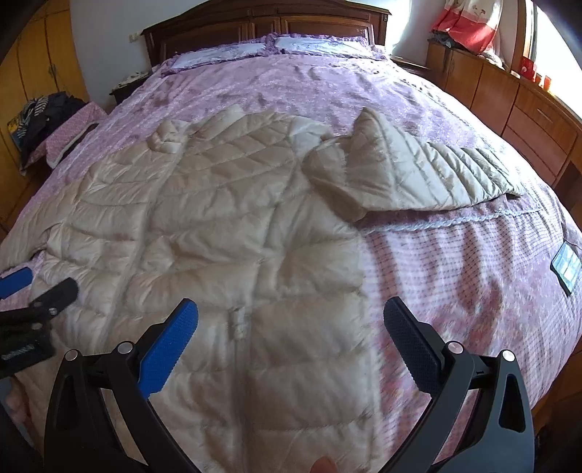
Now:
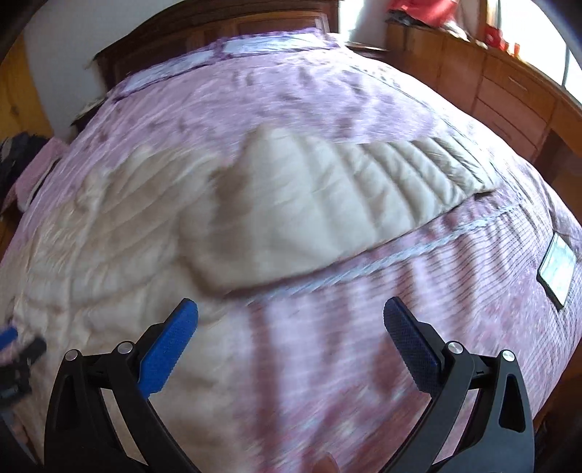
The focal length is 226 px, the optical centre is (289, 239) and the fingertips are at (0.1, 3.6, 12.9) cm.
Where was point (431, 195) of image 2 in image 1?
[480, 185]
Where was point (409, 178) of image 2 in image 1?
[465, 172]
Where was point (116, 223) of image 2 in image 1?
[216, 162]
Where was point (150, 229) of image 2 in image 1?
[267, 167]
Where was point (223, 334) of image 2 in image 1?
[357, 251]
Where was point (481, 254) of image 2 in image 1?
[513, 233]
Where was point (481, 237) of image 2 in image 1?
[512, 221]
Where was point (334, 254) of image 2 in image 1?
[432, 203]
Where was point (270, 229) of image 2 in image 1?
[397, 175]
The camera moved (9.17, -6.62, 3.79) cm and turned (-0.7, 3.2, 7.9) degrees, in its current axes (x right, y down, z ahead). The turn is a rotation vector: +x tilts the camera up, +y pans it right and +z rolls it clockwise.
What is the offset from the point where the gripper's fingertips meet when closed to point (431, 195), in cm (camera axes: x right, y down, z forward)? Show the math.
Match in image 1: (480, 185)
Lens distortion: too large to triangulate
Depth: about 20.1 cm
Right of the camera: about 15.0 cm
Down from the camera: about -4.7 cm
From the fingertips = (right, down, depth) - fingertips = (15.0, -4.7, 20.1) - (0.1, 3.6, 12.9) = (14.9, -8.3, 7.2) cm
Between the fingers? no
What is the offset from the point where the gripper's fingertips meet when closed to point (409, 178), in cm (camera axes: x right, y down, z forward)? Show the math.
Match in image 1: (465, 172)
Lens distortion: too large to triangulate
Depth: about 21.3 cm
Right of the camera: about 13.0 cm
Down from the camera: about -6.5 cm
From the fingertips = (right, down, depth) - fingertips = (13.0, -6.5, 21.3) - (0.1, 3.6, 12.9) = (12.9, -10.1, 8.4) cm
Between the fingers? no
